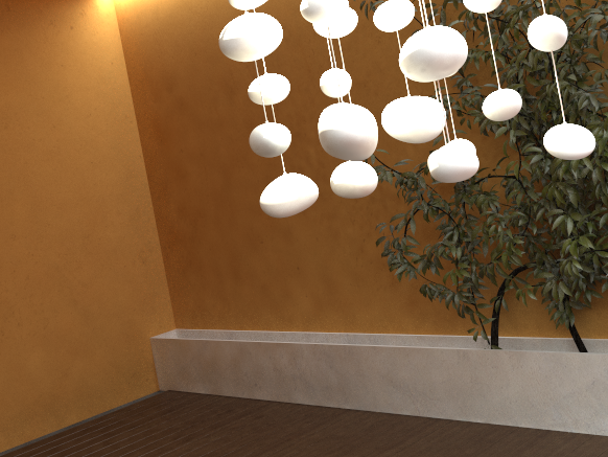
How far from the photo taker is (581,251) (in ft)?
13.7

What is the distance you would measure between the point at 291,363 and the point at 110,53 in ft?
8.97

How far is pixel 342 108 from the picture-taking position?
4.78 feet

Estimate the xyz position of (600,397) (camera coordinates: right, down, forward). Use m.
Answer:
(1.38, 0.78, 4.42)

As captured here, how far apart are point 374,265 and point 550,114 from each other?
5.43 ft

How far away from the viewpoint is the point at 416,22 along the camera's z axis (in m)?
5.02

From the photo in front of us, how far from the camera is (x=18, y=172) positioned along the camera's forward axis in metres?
6.28

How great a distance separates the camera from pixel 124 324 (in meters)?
6.82

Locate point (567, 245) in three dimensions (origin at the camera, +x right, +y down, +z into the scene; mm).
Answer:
(1134, 69, 4038)

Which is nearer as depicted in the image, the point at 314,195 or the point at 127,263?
the point at 314,195

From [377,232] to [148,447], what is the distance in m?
1.86

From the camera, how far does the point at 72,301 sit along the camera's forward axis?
21.4 ft

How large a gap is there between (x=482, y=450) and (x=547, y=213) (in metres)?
1.21

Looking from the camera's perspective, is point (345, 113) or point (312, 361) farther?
point (312, 361)

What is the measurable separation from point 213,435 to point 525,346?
75.3 inches

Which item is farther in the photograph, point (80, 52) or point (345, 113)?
point (80, 52)

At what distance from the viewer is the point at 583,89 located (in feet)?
13.7

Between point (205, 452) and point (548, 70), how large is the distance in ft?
9.15

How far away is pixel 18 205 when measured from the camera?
247 inches

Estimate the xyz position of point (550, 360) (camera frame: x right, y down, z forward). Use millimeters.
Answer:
(1188, 633, 4572)

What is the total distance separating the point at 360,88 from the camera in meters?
5.38

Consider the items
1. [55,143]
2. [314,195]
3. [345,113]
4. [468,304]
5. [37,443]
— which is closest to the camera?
[345,113]

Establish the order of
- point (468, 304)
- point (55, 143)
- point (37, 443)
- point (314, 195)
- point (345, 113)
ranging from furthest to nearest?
1. point (55, 143)
2. point (37, 443)
3. point (468, 304)
4. point (314, 195)
5. point (345, 113)
